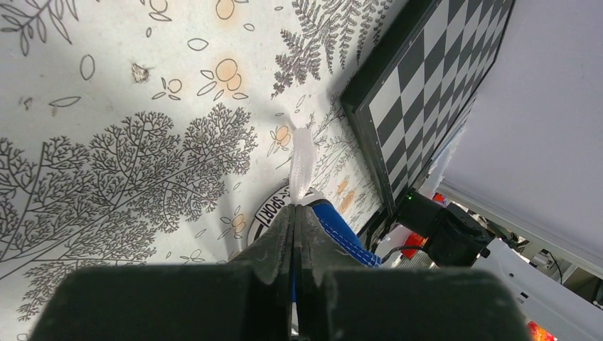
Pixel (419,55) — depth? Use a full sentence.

From the viewpoint of this photo, pixel (419,55) is 235 mm away.

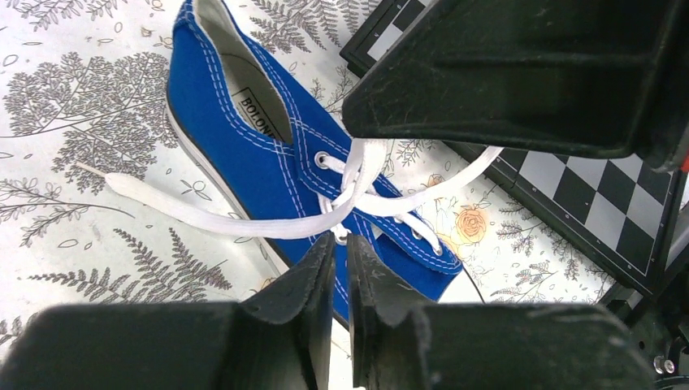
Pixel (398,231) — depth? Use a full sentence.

From the viewpoint of this photo, pixel (398,231) is 189 mm away.

